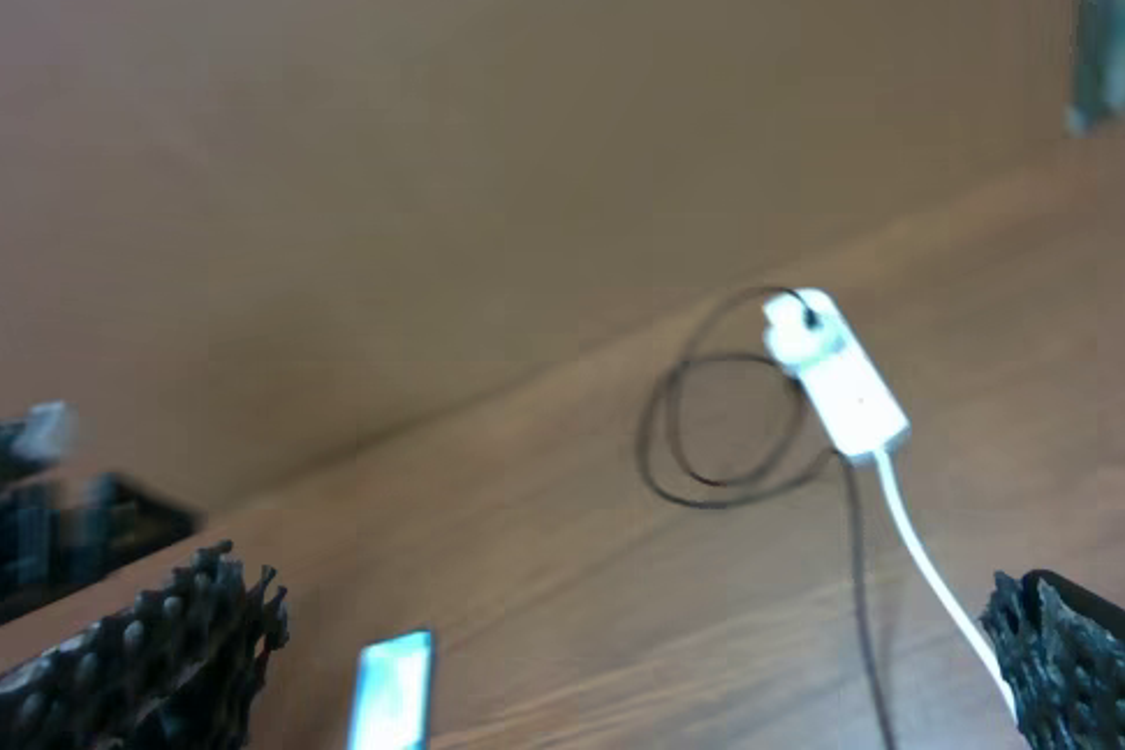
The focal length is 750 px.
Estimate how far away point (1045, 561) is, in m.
0.57
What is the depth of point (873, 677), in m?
0.56
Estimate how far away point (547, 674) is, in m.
0.66
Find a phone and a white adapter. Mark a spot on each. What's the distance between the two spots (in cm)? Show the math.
Phone: pixel (392, 684), depth ≈ 69.7 cm
White adapter: pixel (815, 348), depth ≈ 71.7 cm
Gap across the image ≈ 50.7 cm
Depth gap = 71.7 - 69.7 = 2.0 cm
Straight-line distance = √(gap across the image² + depth gap²) = √(50.7² + 2.0²) = 50.7 cm
